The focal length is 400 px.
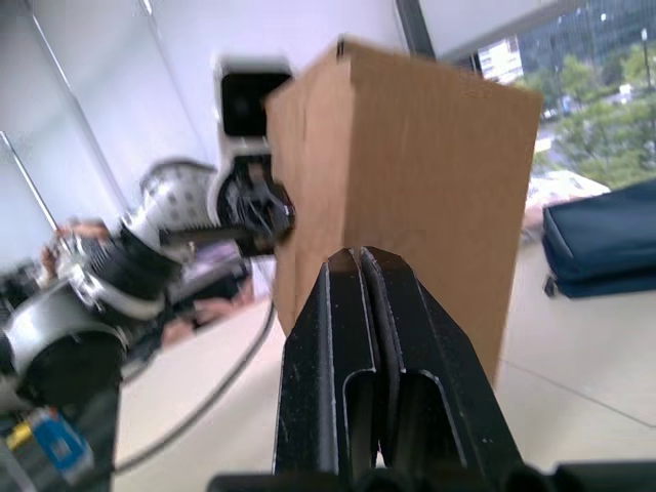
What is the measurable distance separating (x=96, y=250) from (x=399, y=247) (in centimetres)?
23.7

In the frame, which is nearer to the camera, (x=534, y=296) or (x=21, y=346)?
(x=21, y=346)

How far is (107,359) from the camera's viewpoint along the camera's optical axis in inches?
10.50

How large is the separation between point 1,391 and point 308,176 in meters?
0.257

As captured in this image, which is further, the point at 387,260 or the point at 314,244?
the point at 314,244

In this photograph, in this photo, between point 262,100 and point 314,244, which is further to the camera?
point 262,100

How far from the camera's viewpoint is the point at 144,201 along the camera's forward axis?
11.04 inches

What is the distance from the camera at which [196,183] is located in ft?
0.896

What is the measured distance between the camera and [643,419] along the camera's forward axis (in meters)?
0.279

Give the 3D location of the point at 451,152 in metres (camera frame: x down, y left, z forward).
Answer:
(-0.027, -0.036, 0.116)

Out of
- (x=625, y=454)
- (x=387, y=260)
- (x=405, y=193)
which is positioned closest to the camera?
(x=387, y=260)

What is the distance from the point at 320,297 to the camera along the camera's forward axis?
71 mm

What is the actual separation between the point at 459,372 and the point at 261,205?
135 mm

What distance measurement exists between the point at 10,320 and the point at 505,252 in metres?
0.306

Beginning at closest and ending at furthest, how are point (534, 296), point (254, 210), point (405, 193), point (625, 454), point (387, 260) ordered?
1. point (387, 260)
2. point (405, 193)
3. point (254, 210)
4. point (625, 454)
5. point (534, 296)

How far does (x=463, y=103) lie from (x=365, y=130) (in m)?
0.033

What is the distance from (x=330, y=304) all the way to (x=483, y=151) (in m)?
0.081

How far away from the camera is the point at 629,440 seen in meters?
0.268

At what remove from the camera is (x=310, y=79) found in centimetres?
12.5

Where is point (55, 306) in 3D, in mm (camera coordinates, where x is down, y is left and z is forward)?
(41, 178, 258)

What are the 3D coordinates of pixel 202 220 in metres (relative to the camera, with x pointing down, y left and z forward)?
(-0.016, 0.087, 0.276)

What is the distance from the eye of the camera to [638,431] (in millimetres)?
272

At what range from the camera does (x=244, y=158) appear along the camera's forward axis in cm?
22.1
